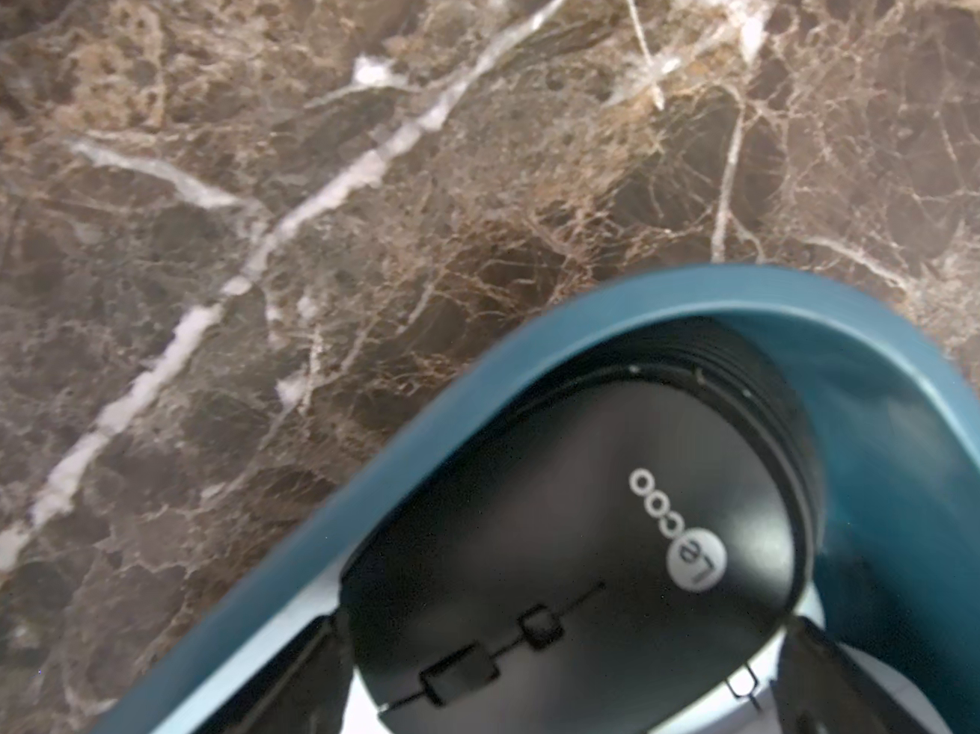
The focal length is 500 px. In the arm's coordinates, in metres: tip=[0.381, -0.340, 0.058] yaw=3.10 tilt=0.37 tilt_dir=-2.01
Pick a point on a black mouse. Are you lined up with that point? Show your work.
Black mouse: pixel (557, 530)
Going straight down, the gripper lands at: (561, 640)
Gap right in the image ≈ -0.002 m
Gap up in the image ≈ 0.026 m
Image right, in the arm's axes = (cos(yaw), sin(yaw)) = (cos(3.10), sin(3.10)) = (-0.999, 0.042)
Image up, in the arm's axes = (-sin(yaw), cos(yaw)) = (-0.042, -0.999)
Move = gap right · image right + gap up · image up = -0.002 · (-0.999, 0.042) + 0.026 · (-0.042, -0.999) = (0.001, -0.026) m
Target = tip + move = (0.381, -0.340) + (0.001, -0.026) = (0.382, -0.366) m
Length of the move = √(0.001² + (-0.026)²) = 0.026 m
Lined up (within 0.02 m)? 0.026 ≥ 0.02, so no
